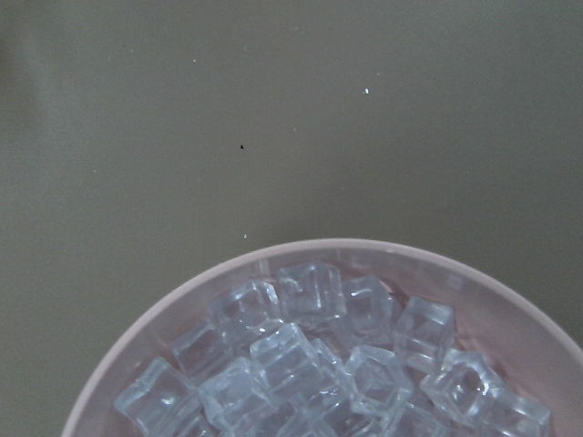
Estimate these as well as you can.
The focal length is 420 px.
<question>Could you estimate how far the surface at <502, 376> is from the camera, in cm? Tell me briefly.</question>
<answer>17.9 centimetres, roughly.</answer>
<question>Camera-to-surface at <472, 73> range, in cm? Tell me briefly.</question>
<answer>Roughly 24.9 centimetres.</answer>
<question>From the camera, how far is the surface at <72, 398>, in cm? Tell me briefly.</question>
<answer>Its depth is about 24.5 centimetres.</answer>
<question>distance from camera to the surface at <516, 76>, in cm? Tell me briefly.</question>
<answer>The surface at <516, 76> sits about 24.7 centimetres away.</answer>
<question>Measure how far the surface at <472, 73> and the surface at <291, 154> are from each other. Report lengths in cm. Tell me briefly.</question>
<answer>roughly 11.6 centimetres</answer>
<question>What distance is the surface at <291, 154> from the camera at, in cm? Tell me briefly.</question>
<answer>That's 25.2 centimetres.</answer>
